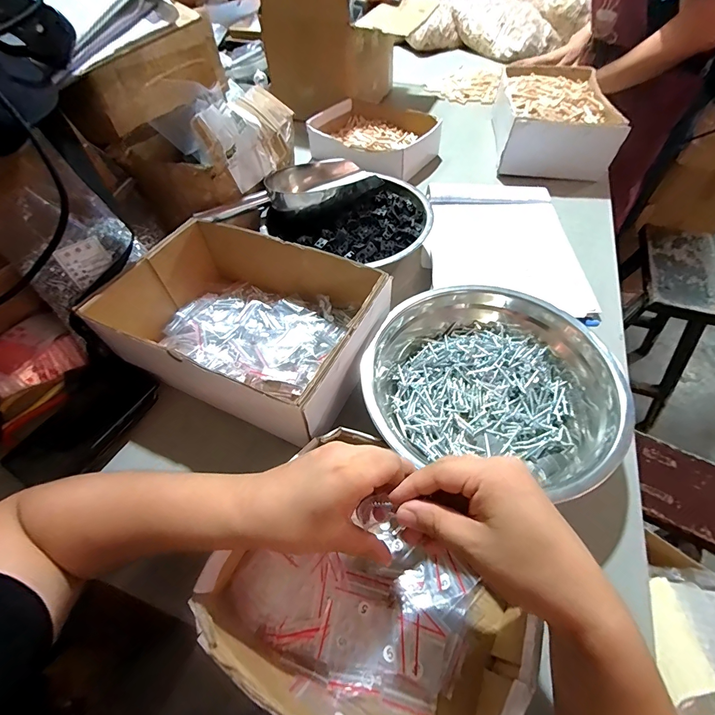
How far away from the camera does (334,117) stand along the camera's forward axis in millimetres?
793

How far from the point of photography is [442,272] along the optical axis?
0.54 meters

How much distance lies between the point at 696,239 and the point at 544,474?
3.540ft

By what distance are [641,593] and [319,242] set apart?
1.625 feet

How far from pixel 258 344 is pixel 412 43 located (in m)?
1.27

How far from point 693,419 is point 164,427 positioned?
61.61 inches

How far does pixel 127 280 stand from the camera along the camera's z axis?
42.0 centimetres

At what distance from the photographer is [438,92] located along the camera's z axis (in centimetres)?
96.4

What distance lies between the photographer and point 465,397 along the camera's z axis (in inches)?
16.09

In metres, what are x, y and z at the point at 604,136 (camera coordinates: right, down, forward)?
(0.419, -0.376, 0.618)

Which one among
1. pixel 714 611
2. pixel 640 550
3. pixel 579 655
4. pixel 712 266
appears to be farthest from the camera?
pixel 712 266

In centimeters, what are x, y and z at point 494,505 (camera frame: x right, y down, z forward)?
(7.8, 8.5, 20.8)

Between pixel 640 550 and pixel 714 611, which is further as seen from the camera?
pixel 714 611

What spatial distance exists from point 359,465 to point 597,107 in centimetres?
80.5

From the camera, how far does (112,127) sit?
0.51 metres

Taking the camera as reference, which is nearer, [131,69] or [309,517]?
[309,517]

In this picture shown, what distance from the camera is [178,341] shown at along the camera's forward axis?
478 mm

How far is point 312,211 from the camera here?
51.6 centimetres

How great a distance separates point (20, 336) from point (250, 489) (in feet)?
1.22

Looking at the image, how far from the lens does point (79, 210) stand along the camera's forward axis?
41.1cm

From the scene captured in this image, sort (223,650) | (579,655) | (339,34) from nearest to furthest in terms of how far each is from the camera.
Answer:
1. (579,655)
2. (223,650)
3. (339,34)

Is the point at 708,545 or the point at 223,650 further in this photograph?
the point at 708,545

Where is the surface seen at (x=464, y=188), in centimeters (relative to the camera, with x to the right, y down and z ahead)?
(19.3, -30.7, 65.9)
